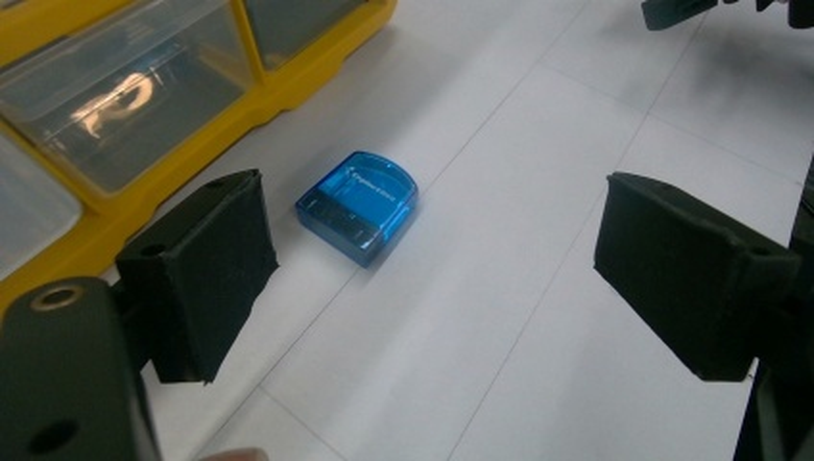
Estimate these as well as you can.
Query: how wide is the case, more than 10 cm? Answer yes or no.
Result: No.
Query: Tell me the distance from the camera to the case. Reply in plain English.
Result: I'd say 23.2 cm.
